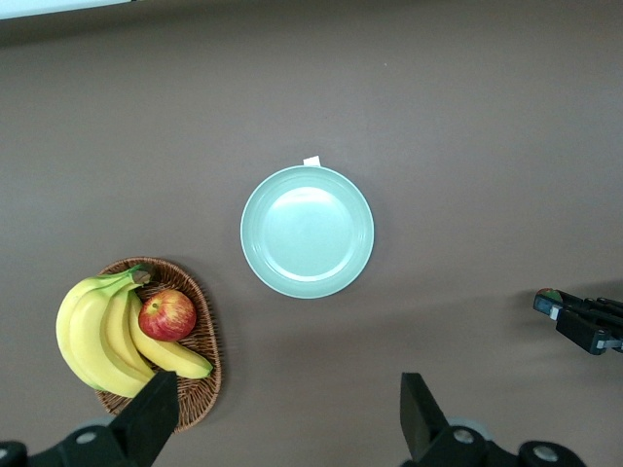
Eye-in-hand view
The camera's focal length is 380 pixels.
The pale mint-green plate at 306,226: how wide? 19.6 centimeters
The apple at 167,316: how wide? 7.7 centimeters
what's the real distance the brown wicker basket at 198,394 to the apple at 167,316 15.1 centimeters
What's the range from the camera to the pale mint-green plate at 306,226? 57.6 centimeters
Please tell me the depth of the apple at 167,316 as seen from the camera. 53.0 centimeters
